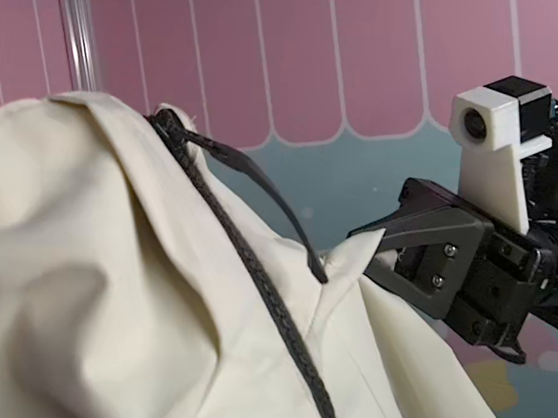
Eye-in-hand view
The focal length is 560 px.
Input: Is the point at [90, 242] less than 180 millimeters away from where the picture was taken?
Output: yes
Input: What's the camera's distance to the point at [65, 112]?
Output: 108 millimeters
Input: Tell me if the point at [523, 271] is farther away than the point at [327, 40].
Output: no
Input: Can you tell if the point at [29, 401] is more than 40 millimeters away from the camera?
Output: yes
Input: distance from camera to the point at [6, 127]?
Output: 96 millimeters
